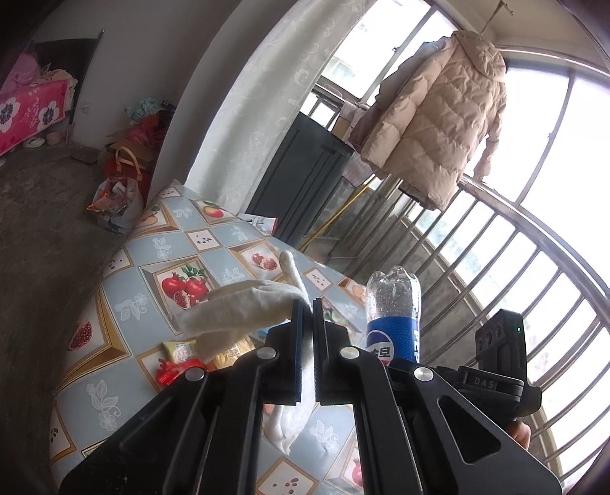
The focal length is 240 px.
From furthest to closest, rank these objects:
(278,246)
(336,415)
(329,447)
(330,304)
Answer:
(278,246) → (330,304) → (336,415) → (329,447)

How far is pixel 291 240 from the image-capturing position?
1.239 metres

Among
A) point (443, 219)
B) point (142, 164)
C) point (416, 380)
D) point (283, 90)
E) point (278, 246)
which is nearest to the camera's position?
point (416, 380)

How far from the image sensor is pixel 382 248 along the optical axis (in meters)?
1.587

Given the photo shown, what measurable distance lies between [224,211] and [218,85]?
474 mm

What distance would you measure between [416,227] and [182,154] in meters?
1.338

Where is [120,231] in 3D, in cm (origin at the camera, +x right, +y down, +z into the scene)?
(-88.3, -9.1, 82.0)

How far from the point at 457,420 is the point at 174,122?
1095 millimetres

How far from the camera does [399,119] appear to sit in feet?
2.550

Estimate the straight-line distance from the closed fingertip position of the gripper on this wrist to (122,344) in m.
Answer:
0.257

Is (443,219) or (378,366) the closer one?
(378,366)

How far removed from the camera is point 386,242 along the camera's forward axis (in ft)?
5.155

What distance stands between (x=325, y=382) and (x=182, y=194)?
2.040 ft

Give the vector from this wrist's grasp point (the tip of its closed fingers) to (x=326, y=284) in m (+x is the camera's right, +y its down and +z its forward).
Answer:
(0.040, 0.049, 0.457)

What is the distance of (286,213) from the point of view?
45.01 inches

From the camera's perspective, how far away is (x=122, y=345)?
20.2 centimetres

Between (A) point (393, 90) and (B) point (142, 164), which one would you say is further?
(B) point (142, 164)

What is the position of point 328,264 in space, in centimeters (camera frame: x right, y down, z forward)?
(11.0, 8.0, 146.1)

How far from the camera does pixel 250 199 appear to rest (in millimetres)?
1048

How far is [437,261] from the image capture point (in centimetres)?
117.0

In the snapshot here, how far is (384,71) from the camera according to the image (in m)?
1.285

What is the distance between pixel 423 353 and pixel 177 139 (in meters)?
1.563

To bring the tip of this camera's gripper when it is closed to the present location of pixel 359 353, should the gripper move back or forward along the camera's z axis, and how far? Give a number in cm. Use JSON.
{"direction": "back", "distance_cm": 5.2}

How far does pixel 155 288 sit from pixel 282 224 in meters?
0.897

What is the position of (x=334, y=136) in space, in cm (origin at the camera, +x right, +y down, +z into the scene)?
(10.4, -51.3, 96.1)

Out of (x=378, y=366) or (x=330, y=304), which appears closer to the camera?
(x=378, y=366)

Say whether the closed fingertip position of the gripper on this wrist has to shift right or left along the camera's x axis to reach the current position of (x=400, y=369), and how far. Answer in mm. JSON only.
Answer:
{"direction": "right", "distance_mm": 32}
